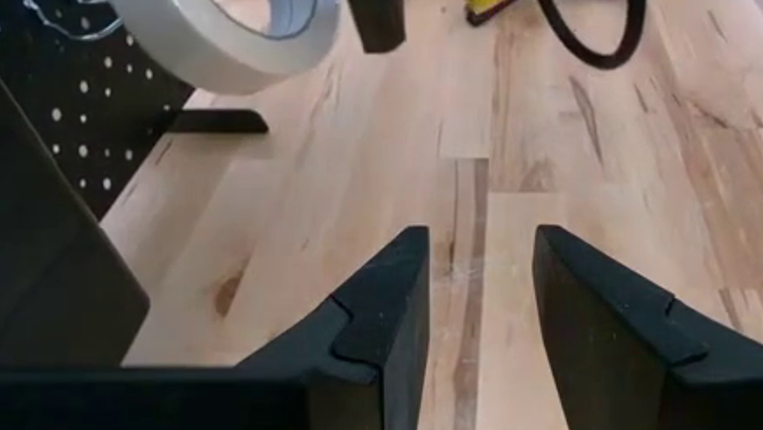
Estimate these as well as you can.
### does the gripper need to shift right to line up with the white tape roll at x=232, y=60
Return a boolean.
False

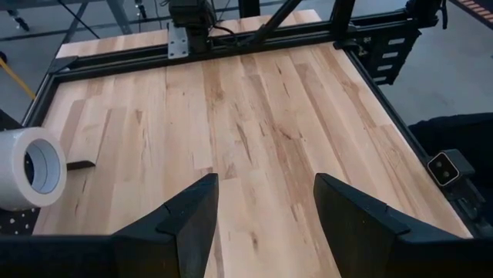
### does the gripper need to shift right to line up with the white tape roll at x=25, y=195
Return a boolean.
False

